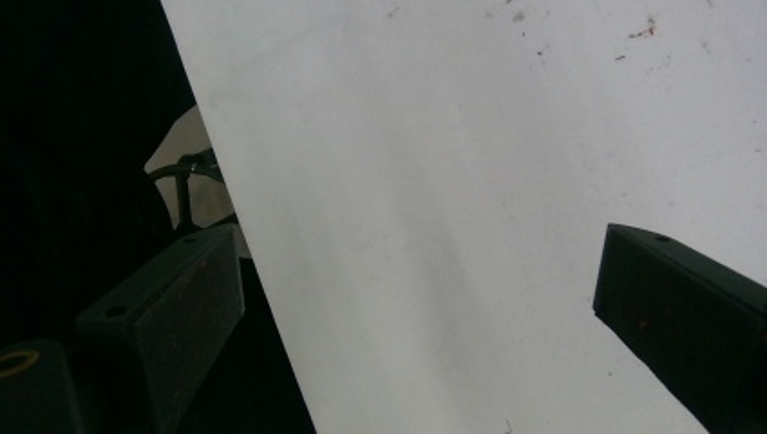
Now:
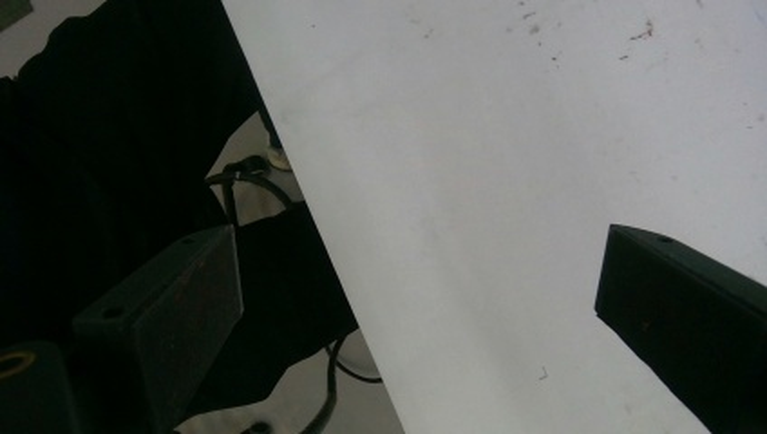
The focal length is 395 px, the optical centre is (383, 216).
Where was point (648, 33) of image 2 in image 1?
[649, 31]
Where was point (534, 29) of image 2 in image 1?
[518, 17]
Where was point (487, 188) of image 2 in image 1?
[452, 203]
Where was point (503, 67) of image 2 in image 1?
[479, 59]
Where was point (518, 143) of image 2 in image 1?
[492, 151]
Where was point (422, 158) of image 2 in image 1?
[377, 161]
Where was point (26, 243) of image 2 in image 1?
out of view
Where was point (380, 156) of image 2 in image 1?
[327, 156]
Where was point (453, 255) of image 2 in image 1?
[407, 282]
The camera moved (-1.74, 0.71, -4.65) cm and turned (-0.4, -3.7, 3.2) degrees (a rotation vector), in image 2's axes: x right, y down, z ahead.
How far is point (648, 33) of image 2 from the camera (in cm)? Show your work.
Match in image 1: (649, 31)
Lens distortion: small
With the camera's turn undone = (649, 31) rotated by (0.4, 3.7, -3.2) degrees = (677, 3)
Parallax in y = 3 - 33 = -30 px
Pixels from centre = 3 - 216 = -213 px
Depth = (focal length * move down - pixels from centre * move ahead) / parallax = (395 * 0.71 - (-213) * (-4.65)) / (-30) = (280.45 - 990.45) / (-30) = -710 / (-30) = 23.7 cm
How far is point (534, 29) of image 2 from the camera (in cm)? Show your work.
Match in image 1: (518, 17)
Lens distortion: small
With the camera's turn undone = (518, 17) rotated by (0.4, 3.7, -3.2) degrees = (536, 1)
Parallax in y = 1 - 29 = -28 px
Pixels from centre = 1 - 216 = -215 px
Depth = (focal length * move down - pixels from centre * move ahead) / parallax = (395 * 0.71 - (-215) * (-4.65)) / (-28) = (280.45 - 999.75) / (-28) = -719.3 / (-28) = 25.7 cm
